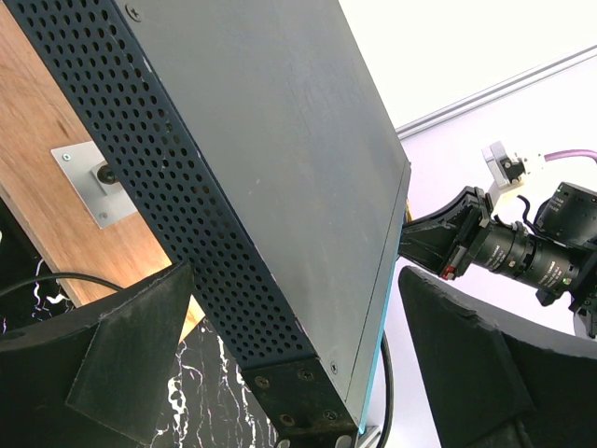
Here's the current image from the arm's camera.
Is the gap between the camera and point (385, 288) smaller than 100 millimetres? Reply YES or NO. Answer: NO
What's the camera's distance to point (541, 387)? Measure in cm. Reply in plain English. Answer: The camera is separated from point (541, 387) by 6.5 centimetres.
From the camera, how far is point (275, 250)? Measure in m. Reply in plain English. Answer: Measured from the camera, point (275, 250) is 0.148 metres away.
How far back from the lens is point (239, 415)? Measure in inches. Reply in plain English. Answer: The depth of point (239, 415) is 20.8 inches.
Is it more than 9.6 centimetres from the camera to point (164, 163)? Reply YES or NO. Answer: YES
